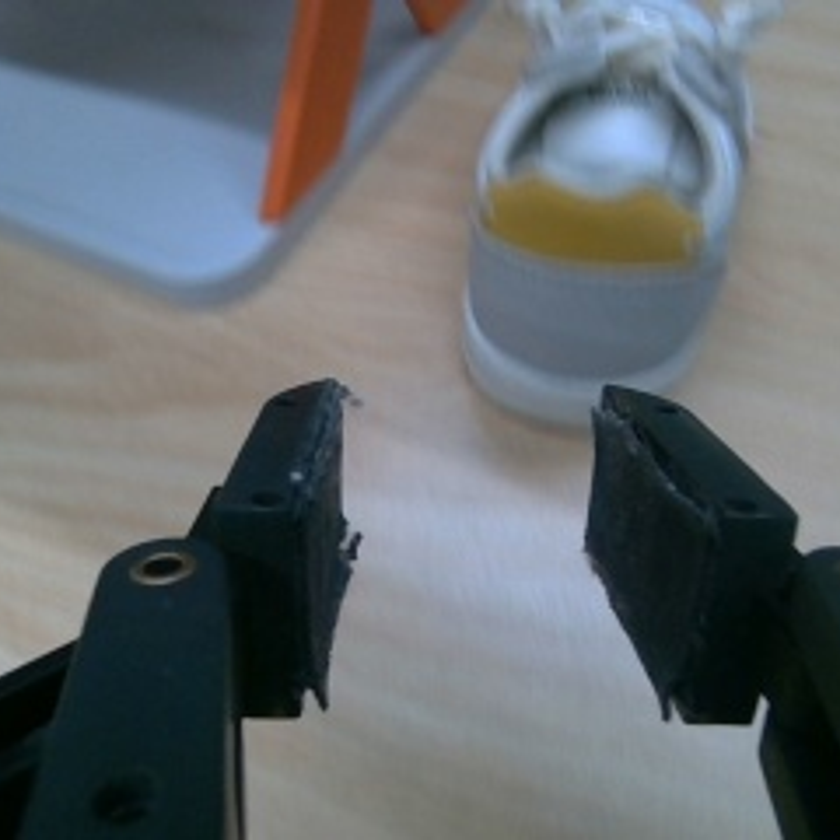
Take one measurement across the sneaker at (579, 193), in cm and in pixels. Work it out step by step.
Real size ≈ 5.7 cm
Edges: (477, 172), (731, 225)
Apparent size = √((731 - 477)² + (225 - 172)²) = 259 px
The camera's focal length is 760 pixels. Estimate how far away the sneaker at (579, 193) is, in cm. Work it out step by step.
Depth = focal length · real size / apparent size = 760 · 5.7 / 259 = 16.7 cm
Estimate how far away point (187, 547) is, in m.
0.074
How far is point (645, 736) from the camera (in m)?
0.158
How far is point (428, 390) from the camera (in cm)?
20.5
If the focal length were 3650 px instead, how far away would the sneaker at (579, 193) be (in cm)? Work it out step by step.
Depth = focal length · real size / apparent size = 3650 · 5.7 / 259 = 80.3 cm
